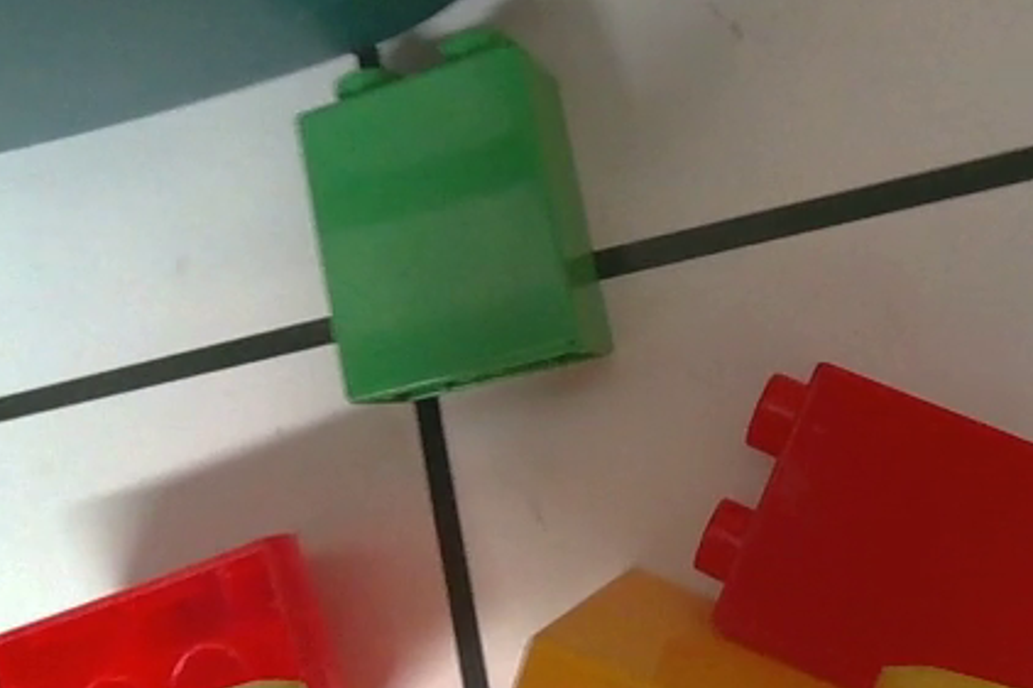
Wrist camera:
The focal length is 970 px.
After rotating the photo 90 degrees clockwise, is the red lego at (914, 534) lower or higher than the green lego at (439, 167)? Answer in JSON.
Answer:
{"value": "lower"}
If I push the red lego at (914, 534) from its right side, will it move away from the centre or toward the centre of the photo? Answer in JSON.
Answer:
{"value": "toward the centre"}
